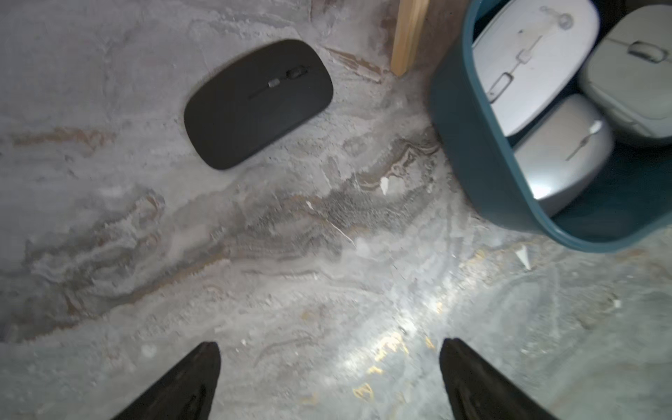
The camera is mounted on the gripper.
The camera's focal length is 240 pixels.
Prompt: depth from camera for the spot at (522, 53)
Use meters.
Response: 0.136 meters.

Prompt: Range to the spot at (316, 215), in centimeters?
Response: 18.4 centimeters.

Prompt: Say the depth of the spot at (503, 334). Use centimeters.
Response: 19.4 centimeters.

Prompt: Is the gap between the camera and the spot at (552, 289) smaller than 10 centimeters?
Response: Nope.

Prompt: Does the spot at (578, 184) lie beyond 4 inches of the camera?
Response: Yep.

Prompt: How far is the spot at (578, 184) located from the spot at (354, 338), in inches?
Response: 7.8 inches.

